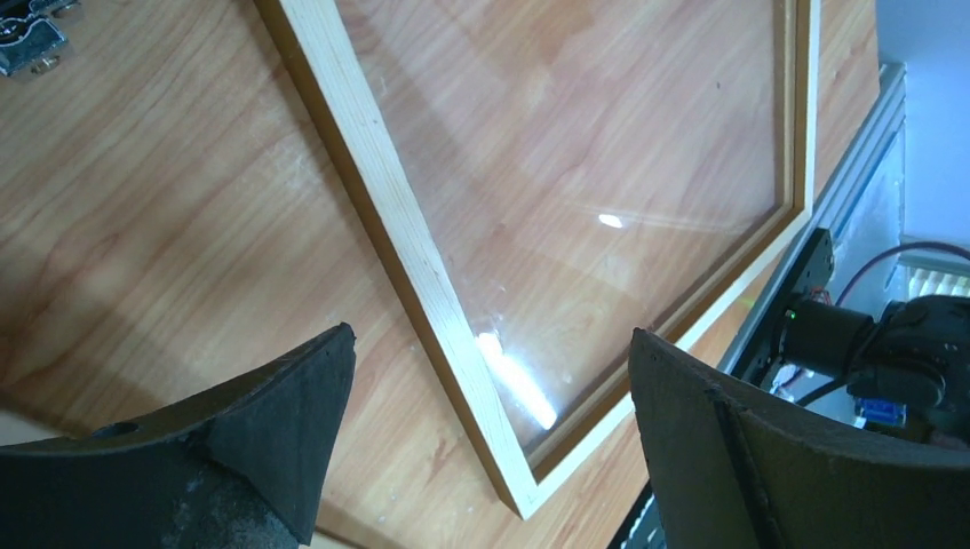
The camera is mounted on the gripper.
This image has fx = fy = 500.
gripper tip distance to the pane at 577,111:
5.3 in
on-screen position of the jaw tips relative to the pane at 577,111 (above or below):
below
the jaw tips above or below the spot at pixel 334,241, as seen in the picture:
below
